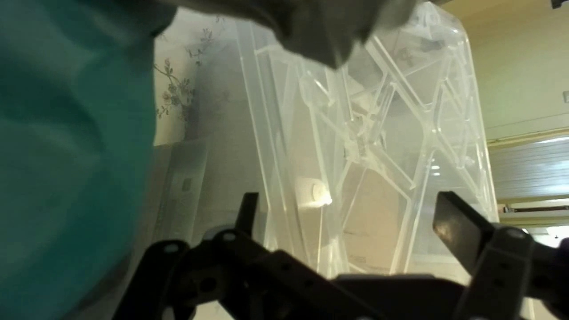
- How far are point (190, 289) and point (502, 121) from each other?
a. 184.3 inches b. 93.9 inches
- b
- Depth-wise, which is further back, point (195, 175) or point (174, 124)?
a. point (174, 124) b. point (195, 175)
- a
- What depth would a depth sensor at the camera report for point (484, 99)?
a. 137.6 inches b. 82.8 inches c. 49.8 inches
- b
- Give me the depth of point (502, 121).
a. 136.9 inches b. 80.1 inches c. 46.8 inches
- b
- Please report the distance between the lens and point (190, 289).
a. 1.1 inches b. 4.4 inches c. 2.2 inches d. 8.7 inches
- b
